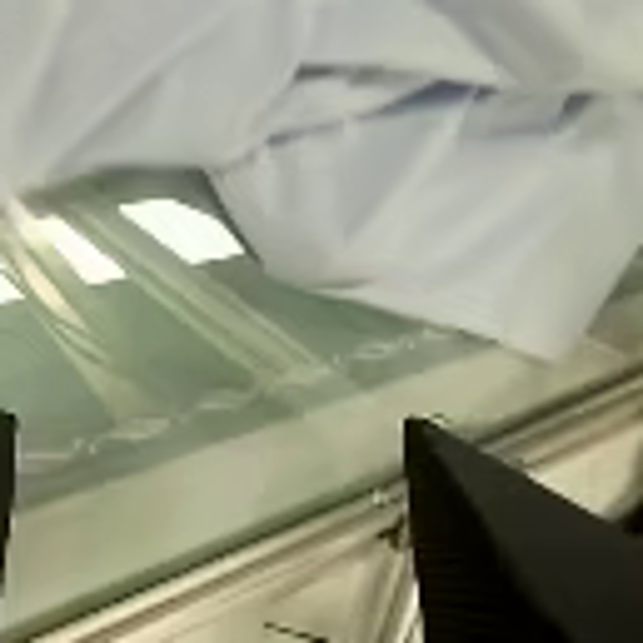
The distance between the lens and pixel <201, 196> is 13.0 inches.
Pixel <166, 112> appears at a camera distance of 11.6 inches.
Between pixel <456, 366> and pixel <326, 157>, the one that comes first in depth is pixel <326, 157>.
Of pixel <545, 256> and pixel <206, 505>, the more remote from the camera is pixel <545, 256>.
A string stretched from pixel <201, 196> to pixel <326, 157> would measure 1.6 inches.
